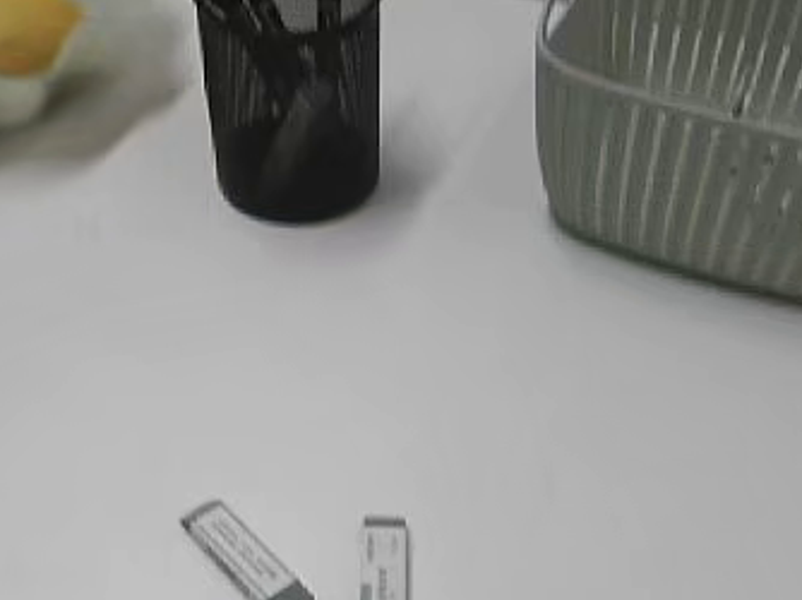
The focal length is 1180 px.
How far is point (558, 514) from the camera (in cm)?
41.7
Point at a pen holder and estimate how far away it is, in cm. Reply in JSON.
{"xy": [294, 92], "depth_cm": 46.3}
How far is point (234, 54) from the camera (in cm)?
45.7
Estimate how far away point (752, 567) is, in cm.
40.6
